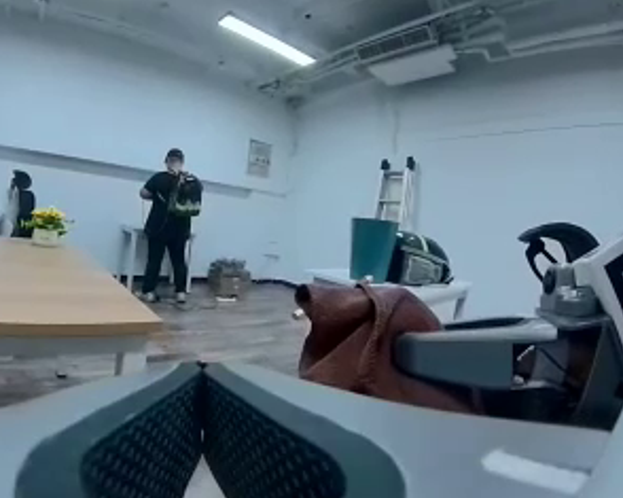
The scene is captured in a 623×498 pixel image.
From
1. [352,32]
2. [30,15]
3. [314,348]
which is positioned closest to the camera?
[314,348]

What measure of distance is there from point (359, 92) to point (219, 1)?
232.6 centimetres

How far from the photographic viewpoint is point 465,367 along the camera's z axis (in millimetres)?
185

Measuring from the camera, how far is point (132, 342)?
0.563m

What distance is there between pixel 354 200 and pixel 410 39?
205.9cm

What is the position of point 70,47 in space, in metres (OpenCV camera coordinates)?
(-2.513, -2.257, 2.412)

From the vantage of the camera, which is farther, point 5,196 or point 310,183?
point 310,183

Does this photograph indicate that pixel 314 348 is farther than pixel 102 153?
No

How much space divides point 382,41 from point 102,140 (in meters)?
3.322

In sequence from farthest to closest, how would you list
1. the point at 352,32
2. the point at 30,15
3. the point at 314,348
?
the point at 352,32 → the point at 30,15 → the point at 314,348

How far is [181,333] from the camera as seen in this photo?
7.802 ft

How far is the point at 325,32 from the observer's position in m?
3.554

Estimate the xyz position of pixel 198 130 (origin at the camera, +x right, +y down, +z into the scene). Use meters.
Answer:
(-1.433, -1.576, 3.837)

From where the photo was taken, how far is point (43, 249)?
3.343 feet

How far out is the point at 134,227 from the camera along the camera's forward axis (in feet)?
10.533

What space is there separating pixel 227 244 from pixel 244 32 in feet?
9.356

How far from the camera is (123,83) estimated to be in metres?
2.972

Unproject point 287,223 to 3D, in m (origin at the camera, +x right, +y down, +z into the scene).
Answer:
(-0.375, -0.401, 5.127)

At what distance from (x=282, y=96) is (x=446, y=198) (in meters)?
2.933

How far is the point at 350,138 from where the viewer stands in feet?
14.405

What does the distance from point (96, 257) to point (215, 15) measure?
3.204 meters

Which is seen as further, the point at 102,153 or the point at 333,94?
the point at 333,94

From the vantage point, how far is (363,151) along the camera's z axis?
4.284 metres
